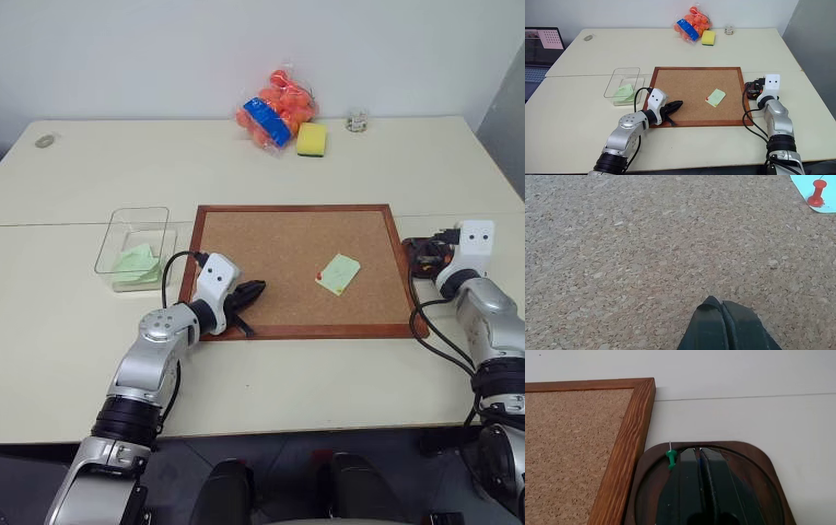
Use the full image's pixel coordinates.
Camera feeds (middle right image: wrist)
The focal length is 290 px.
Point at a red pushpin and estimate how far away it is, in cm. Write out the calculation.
Pixel: (817, 191)
Opposite edges: (814, 206), (819, 179)
Apparent size = sqrt((819 - 814)**2 + (206 - 179)**2) = 27 px
True size ~ 1.4 cm
Depth = focal length * true size / apparent size = 290 * 1.4 / 27 = 15.0 cm
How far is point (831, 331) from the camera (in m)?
0.106
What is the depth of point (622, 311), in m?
0.109
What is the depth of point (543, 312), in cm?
10.7
